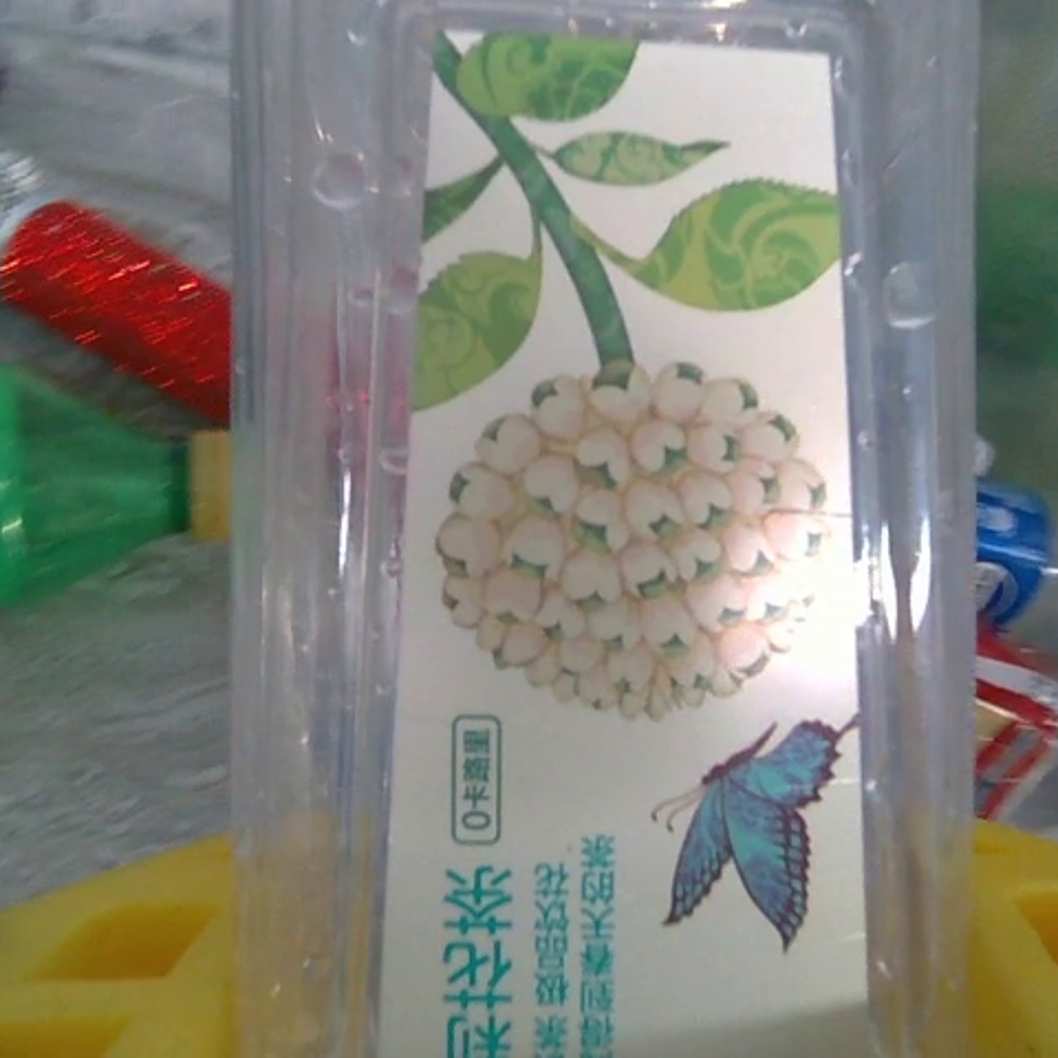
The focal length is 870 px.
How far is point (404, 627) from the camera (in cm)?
5.6
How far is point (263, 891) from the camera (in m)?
0.059
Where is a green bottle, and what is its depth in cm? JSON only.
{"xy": [7, 499], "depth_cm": 19.8}
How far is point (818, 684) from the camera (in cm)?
5.7
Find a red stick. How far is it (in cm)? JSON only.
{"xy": [98, 276], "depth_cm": 25.5}
